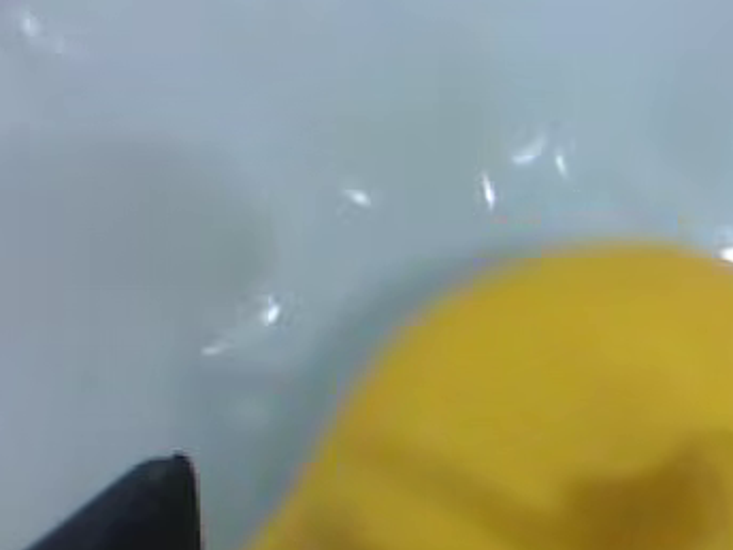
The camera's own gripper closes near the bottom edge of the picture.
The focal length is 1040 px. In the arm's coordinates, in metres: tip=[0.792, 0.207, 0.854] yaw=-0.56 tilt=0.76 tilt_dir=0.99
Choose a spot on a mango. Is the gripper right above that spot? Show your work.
Mango: pixel (538, 506)
Going straight down, the gripper lands at: (488, 545)
Gap right in the image ≈ 0.006 m
Gap up in the image ≈ 0.005 m
Image right, in the arm's axes = (cos(yaw), sin(yaw)) = (cos(-0.56), sin(-0.56)) = (0.847, -0.531)
Image up, in the arm's axes = (-sin(yaw), cos(yaw)) = (0.531, 0.847)
Move = gap right · image right + gap up · image up = 0.006 · (0.847, -0.531) + 0.005 · (0.531, 0.847) = (0.008, 0.001) m
New position = tip + move = (0.792, 0.207) + (0.008, 0.001) = (0.800, 0.208) m
Length of the move = √(0.008² + 0.001²) = 0.008 m
Lined up (within 0.02 m)? 0.008 < 0.02, so yes
